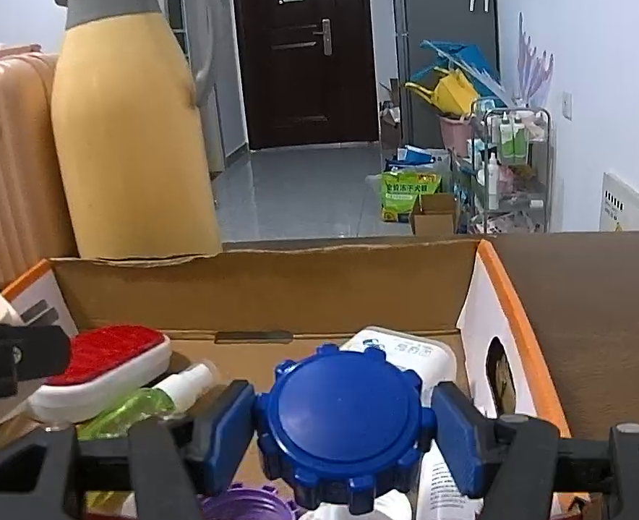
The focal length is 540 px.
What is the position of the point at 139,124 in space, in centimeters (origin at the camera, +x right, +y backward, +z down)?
(-15.1, -42.5, -11.4)

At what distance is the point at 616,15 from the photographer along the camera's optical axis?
112.5cm

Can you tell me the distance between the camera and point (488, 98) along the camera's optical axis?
6.993 feet

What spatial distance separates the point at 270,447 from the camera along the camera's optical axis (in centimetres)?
13.1

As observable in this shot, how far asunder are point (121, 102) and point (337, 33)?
166.37 inches

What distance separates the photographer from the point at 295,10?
4218 millimetres

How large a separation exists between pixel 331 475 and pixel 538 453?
2.25 inches

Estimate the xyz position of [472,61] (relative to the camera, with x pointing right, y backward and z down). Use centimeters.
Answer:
(71.6, -235.8, -94.5)

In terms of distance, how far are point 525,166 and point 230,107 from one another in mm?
3033

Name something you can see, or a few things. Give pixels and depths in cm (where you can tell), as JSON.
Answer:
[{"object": "red-topped brush", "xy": [110, 367], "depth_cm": 28.2}, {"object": "green spray bottle", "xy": [148, 401], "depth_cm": 27.8}, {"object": "purple lid", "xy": [246, 509]}, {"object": "dark door", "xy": [300, 34], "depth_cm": 428.7}]

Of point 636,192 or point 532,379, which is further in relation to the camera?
point 636,192

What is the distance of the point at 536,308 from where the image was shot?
392 mm

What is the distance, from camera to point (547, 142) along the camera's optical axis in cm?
179.0

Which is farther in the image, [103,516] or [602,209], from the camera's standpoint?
[602,209]

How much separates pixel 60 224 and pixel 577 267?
485 millimetres

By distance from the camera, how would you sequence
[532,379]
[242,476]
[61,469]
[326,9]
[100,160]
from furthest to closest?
1. [326,9]
2. [100,160]
3. [242,476]
4. [532,379]
5. [61,469]

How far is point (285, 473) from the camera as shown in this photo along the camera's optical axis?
0.129 m

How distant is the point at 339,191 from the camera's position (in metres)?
3.459
